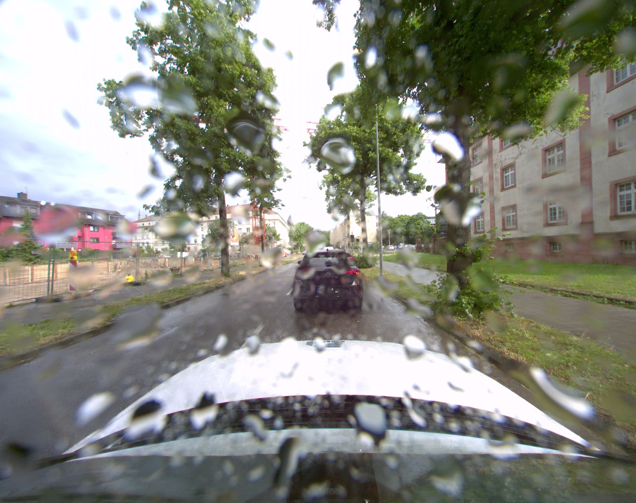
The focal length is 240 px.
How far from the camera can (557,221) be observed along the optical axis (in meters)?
15.6

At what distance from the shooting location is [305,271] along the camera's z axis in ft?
18.2

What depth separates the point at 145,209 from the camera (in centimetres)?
1062

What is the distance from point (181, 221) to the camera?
10918 mm

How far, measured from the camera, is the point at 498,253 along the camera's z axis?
20.8m

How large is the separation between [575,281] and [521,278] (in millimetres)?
1323

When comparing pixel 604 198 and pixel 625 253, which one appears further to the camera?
pixel 604 198

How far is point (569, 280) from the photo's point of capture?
729 cm

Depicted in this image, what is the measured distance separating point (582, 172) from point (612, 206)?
8.40 ft

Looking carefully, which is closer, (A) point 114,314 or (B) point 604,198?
(A) point 114,314

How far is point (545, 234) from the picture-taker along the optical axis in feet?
53.5

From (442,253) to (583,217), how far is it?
1542 centimetres

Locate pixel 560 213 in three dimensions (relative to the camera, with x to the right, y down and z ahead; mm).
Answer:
(15490, -2331, 15506)

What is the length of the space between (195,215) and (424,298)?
11119mm

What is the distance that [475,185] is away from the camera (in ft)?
16.1

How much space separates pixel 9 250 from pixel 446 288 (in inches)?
2339

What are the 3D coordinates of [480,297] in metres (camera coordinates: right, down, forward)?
(3.14, 0.92, 4.74)

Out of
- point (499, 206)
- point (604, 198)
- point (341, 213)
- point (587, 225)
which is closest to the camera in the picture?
point (604, 198)

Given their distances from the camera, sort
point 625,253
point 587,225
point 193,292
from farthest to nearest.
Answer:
point 587,225 > point 625,253 > point 193,292

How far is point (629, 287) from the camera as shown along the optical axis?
19.2 ft

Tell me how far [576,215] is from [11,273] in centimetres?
6132

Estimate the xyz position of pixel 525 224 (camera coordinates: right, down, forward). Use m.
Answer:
(15.31, -1.87, 17.92)

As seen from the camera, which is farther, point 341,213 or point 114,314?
point 341,213
